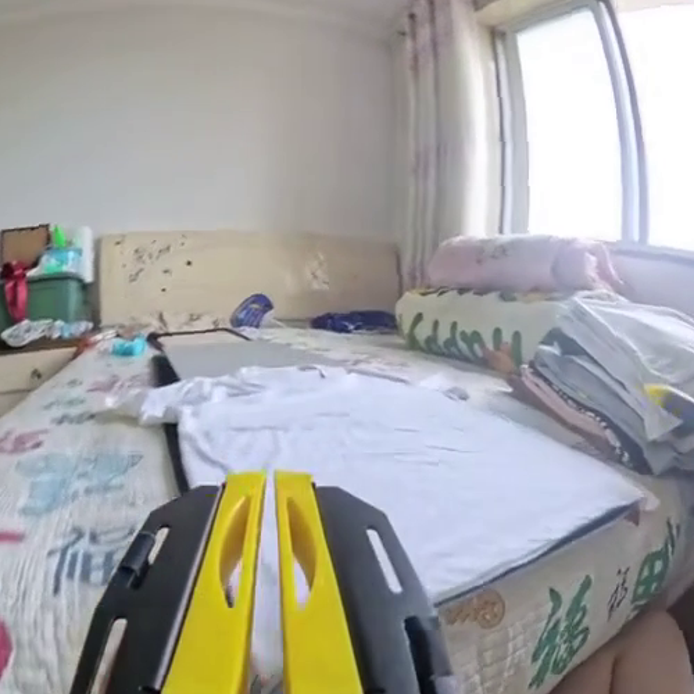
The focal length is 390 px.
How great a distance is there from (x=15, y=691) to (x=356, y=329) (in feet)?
11.00

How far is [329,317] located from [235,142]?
1.95m

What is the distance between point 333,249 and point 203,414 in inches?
135.89

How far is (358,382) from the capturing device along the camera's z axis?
1.27 meters

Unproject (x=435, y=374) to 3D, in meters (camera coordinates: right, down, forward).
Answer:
(0.390, 0.107, 1.736)

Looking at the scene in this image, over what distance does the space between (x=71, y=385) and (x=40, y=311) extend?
6.156 ft

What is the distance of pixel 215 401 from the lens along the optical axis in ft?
3.07

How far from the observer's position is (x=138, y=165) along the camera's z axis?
319.5cm

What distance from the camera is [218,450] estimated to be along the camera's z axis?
2.210ft

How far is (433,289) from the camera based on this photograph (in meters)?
2.71

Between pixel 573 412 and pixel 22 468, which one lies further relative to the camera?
pixel 573 412

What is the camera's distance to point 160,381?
49.97 inches

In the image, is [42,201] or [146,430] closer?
[146,430]

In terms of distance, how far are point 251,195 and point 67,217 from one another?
1.72 metres

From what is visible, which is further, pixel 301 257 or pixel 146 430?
pixel 301 257

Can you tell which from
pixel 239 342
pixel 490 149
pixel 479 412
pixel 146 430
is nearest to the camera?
pixel 146 430

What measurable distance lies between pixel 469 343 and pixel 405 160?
2688 mm

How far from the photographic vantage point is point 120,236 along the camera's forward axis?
315.0cm

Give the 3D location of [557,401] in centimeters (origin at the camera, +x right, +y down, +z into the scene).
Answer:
(71.3, 14.2, 123.6)

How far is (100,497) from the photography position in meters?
0.49

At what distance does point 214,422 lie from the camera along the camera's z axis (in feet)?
2.66

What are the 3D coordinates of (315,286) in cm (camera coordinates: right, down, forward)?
(-30.2, -61.7, 401.7)

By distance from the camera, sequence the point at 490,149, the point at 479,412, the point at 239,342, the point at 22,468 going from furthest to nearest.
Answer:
the point at 490,149, the point at 239,342, the point at 479,412, the point at 22,468
